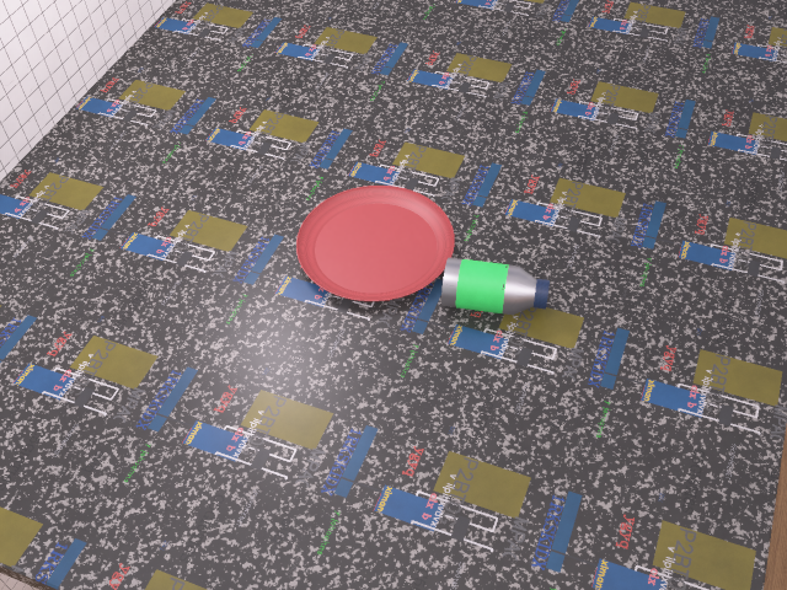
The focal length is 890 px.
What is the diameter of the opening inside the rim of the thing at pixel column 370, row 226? 174 millimetres
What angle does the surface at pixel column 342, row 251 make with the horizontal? 0°
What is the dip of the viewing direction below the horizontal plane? 50°
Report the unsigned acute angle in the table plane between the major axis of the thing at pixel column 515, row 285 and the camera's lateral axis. 12°
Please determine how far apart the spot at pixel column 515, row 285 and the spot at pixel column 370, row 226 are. 205 millimetres
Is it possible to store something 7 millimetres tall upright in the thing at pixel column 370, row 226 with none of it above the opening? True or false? true
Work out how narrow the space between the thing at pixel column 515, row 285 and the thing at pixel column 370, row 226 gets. 7 millimetres
